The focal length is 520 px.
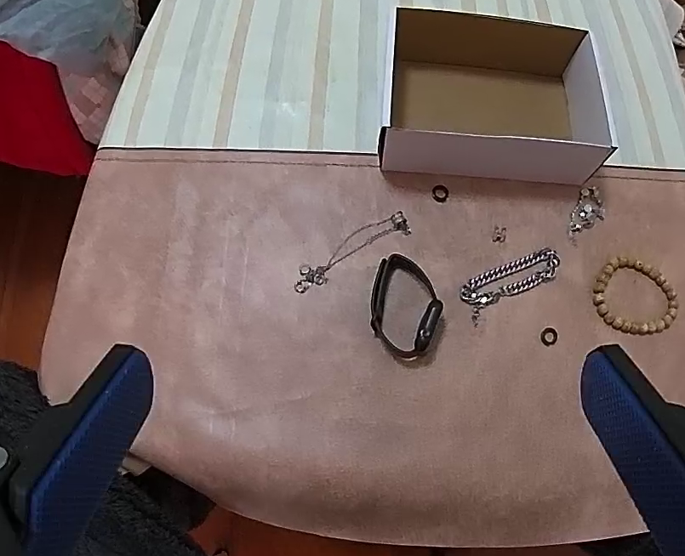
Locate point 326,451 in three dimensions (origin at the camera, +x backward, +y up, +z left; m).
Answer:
(-0.368, -0.128, 0.012)

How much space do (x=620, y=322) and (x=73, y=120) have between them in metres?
0.651

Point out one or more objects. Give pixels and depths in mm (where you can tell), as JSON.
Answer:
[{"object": "chain bracelet", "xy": [510, 279]}, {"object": "thin necklace", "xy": [350, 248]}, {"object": "pink cloth", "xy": [225, 385], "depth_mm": 380}, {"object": "small rings", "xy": [548, 336]}]

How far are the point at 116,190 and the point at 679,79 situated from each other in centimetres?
57.8

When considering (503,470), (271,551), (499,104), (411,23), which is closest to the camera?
(503,470)

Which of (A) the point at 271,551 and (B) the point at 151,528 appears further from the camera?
(A) the point at 271,551

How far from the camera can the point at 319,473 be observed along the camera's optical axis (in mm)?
364

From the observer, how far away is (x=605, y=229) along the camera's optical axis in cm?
40.8

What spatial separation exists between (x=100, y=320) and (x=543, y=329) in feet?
1.149

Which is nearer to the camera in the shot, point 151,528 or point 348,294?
point 151,528

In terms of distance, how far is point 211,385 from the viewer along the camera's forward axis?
0.380m

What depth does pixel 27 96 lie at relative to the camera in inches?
21.24

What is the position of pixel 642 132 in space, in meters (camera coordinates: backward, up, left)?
(-0.431, 0.132, -0.290)

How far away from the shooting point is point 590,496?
354 millimetres

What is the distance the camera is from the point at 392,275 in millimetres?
401

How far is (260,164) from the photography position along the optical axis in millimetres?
425

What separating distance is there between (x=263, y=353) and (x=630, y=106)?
0.410 metres

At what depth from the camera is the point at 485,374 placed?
1.247 ft
